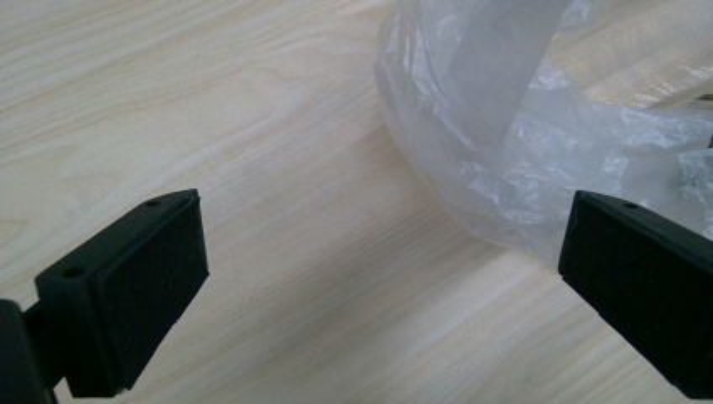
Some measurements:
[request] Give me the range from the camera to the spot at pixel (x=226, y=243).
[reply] Roughly 15.4 centimeters.
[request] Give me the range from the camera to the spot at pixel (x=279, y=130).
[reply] Roughly 16.8 centimeters.
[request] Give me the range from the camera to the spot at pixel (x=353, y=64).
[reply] Roughly 17.9 centimeters.
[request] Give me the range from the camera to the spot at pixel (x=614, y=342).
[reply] Roughly 15.8 centimeters.
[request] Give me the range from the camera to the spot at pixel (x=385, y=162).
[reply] Roughly 16.9 centimeters.
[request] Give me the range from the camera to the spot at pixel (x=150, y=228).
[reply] Roughly 6.9 centimeters.
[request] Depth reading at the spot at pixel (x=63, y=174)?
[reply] Roughly 15.5 centimeters.
